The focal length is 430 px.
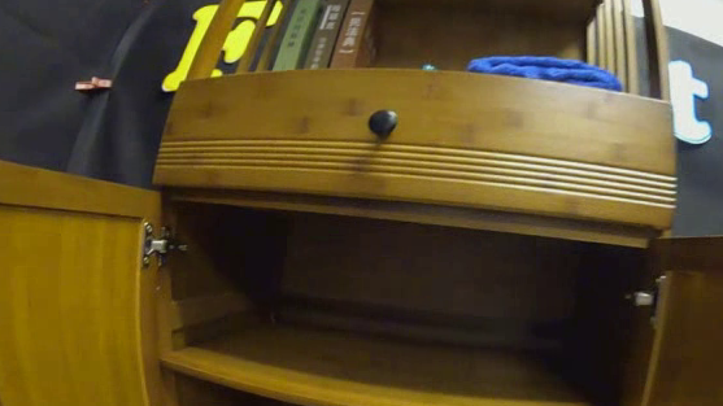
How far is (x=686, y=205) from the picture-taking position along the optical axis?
2.835 feet

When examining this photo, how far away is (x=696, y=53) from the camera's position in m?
0.912

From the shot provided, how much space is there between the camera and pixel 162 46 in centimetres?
87.5

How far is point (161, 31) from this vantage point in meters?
0.876

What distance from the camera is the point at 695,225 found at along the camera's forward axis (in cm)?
84.1

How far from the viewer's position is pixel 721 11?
2.994ft

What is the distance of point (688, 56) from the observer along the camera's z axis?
0.924 m

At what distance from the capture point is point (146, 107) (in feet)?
2.817
